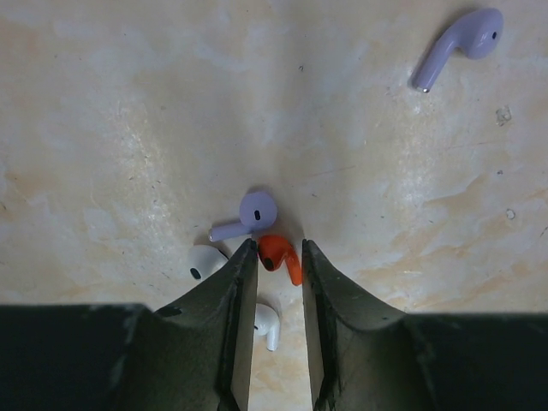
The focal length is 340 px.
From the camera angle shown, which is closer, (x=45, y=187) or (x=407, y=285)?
(x=45, y=187)

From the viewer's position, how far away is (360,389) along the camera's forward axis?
0.05 m

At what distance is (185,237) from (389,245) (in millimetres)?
94

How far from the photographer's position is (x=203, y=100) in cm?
12.6

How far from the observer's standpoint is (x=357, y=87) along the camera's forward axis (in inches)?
4.94

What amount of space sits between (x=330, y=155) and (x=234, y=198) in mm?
45

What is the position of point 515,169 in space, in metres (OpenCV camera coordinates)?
(0.101, -0.016, 0.141)

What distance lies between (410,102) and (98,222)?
140 mm

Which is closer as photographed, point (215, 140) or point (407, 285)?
point (215, 140)

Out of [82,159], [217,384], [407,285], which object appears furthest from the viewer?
[407,285]

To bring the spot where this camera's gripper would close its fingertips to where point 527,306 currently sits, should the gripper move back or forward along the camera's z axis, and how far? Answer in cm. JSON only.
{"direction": "forward", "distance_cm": 2.6}

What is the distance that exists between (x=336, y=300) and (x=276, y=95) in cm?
8.0

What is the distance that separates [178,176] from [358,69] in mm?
82

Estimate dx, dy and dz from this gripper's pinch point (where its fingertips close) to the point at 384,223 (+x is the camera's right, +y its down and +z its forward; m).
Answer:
(0.047, -0.011, 0.002)

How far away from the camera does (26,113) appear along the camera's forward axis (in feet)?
0.42

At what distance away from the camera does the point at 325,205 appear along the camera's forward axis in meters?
0.15

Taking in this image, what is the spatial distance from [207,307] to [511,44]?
13.7 centimetres

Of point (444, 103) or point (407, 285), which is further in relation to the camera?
point (407, 285)

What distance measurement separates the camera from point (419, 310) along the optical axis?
0.17 metres

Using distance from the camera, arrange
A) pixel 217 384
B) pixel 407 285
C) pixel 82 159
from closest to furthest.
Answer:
pixel 217 384 < pixel 82 159 < pixel 407 285

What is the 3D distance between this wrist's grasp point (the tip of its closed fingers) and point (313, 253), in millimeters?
28

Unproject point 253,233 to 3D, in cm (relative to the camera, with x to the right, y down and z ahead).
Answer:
(-1.1, 1.2, 15.1)

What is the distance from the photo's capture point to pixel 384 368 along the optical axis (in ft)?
0.14

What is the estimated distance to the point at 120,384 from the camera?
1.30 inches

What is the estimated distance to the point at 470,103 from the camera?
12.9 cm

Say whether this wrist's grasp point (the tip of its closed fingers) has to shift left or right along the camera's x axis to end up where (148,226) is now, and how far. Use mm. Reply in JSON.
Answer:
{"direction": "left", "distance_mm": 59}

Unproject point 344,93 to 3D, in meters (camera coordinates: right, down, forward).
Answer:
(0.025, -0.043, 0.127)
